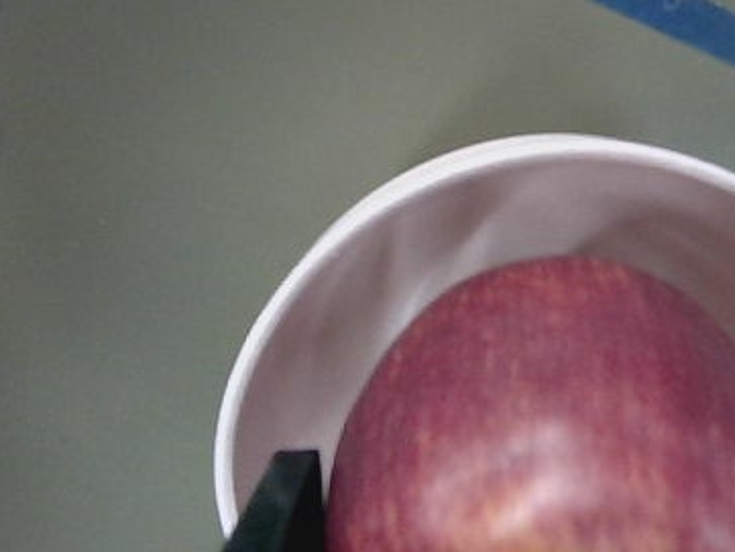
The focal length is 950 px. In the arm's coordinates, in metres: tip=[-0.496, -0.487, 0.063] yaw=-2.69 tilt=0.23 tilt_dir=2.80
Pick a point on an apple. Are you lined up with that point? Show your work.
Apple: at (579, 485)
Spot straight below the gripper: (571, 488)
Offset right in the picture ≈ -0.005 m
Offset up in the picture ≈ 0.021 m
Picture right, in the arm's axes = (cos(yaw), sin(yaw)) = (cos(-2.69), sin(-2.69)) = (-0.900, -0.436)
Picture up, in the arm's axes = (-sin(yaw), cos(yaw)) = (0.436, -0.900)
Move = offset right × picture right + offset up × picture up = -0.005 × (-0.900, -0.436) + 0.021 × (0.436, -0.900) = (0.014, -0.017) m
Target = tip + move = (-0.496, -0.487) + (0.014, -0.017) = (-0.482, -0.504) m
Distance to move = √(0.014² + (-0.017)²) = 0.022 m
Lined up (within 0.02 m)? 0.022 ≥ 0.02, so no
